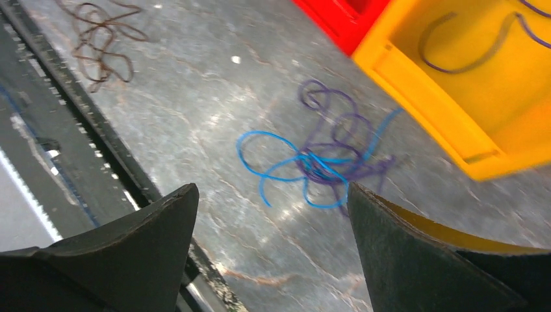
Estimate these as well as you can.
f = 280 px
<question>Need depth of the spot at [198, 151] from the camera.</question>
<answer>10.8 inches</answer>
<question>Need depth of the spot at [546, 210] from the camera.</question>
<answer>8.0 inches</answer>
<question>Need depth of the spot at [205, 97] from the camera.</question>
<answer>10.5 inches</answer>
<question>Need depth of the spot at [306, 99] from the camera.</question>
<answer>9.5 inches</answer>
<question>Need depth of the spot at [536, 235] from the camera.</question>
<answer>8.1 inches</answer>
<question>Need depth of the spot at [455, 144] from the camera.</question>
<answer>7.2 inches</answer>
